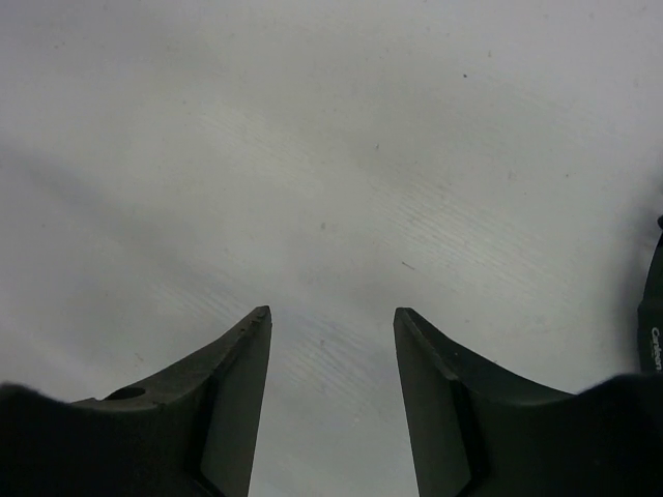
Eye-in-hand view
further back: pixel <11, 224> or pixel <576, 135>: Pixel <11, 224>
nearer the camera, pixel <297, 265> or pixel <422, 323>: Pixel <422, 323>
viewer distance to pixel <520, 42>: 10 inches
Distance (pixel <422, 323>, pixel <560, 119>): 8 inches
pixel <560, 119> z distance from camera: 10 inches
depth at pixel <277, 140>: 11 inches
